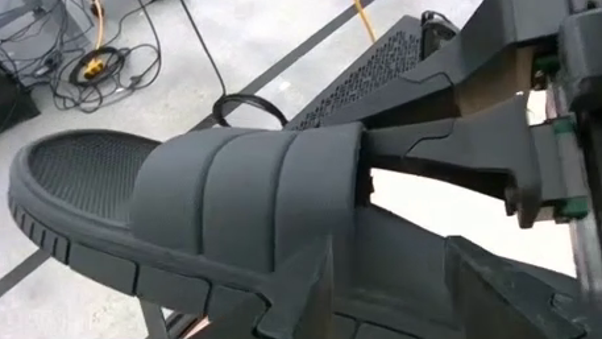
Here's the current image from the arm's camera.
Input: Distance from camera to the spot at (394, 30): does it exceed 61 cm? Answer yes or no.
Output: yes
